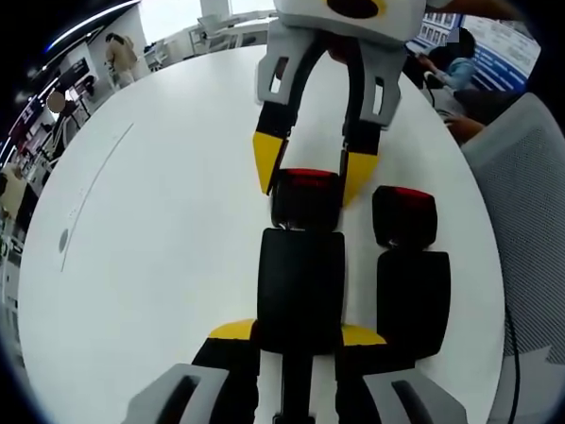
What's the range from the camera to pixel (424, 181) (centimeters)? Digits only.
17.2
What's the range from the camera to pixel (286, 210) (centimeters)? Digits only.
14.4
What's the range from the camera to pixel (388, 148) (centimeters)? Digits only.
19.5
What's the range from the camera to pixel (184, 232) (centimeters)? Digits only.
16.1
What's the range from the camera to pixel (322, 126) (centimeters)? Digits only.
21.6
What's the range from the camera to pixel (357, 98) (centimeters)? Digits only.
11.6
